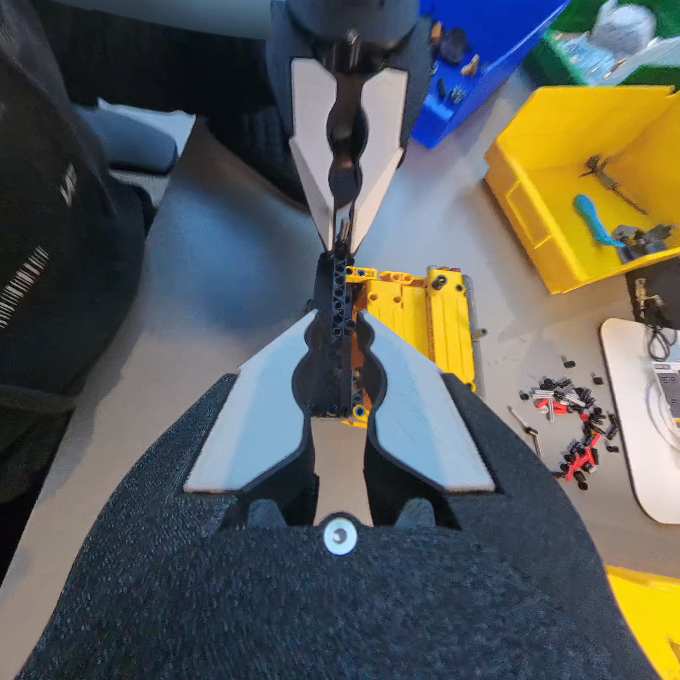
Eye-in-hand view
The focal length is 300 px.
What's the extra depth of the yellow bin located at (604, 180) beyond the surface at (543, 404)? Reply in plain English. The yellow bin located at (604, 180) is farther from the camera than the surface at (543, 404) by 14.5 cm.
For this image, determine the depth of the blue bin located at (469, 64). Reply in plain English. Along the camera's viewing axis, the blue bin located at (469, 64) is 46.7 cm out.
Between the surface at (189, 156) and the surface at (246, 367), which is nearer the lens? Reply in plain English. Weighing the surface at (246, 367) against the surface at (189, 156) for camera distance, the nearer is the surface at (246, 367).
